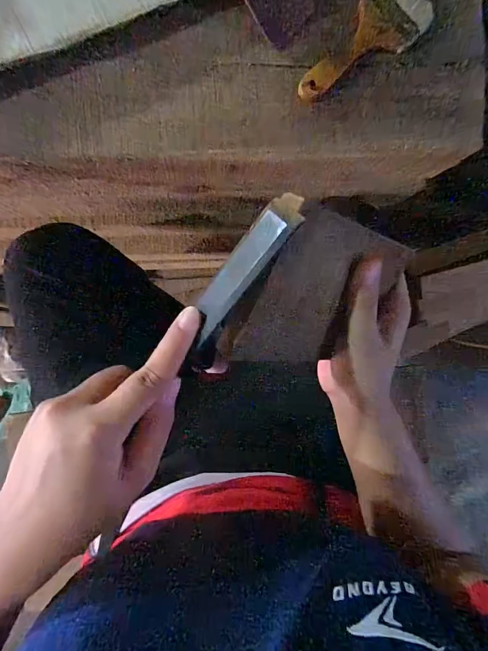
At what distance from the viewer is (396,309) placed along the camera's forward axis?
276 mm

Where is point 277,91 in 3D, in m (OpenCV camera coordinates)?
(0.039, -0.270, 0.413)

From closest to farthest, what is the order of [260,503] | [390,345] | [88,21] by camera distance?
1. [390,345]
2. [260,503]
3. [88,21]

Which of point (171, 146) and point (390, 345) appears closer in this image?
point (390, 345)

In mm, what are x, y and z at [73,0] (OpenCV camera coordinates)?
(-172, -326, 355)

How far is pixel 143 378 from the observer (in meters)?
0.197

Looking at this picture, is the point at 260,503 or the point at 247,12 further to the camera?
the point at 247,12

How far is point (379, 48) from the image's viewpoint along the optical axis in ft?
1.363

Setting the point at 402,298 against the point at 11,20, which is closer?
the point at 402,298

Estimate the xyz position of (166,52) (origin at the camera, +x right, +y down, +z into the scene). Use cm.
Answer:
(-8.6, -30.2, 39.2)

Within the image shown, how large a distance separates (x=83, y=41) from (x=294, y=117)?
237 millimetres

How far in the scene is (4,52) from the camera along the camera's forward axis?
352mm

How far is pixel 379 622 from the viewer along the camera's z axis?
19.2cm

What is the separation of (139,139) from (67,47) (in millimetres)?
105

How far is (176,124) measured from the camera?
0.410 meters

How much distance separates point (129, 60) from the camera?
0.384 m

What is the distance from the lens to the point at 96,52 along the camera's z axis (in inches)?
14.64

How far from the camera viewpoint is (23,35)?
13.91 inches

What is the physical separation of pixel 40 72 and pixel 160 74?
0.400 feet

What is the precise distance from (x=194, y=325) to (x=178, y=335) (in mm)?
10

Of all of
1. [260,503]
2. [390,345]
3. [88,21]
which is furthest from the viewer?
[88,21]

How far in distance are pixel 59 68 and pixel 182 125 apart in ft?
0.435
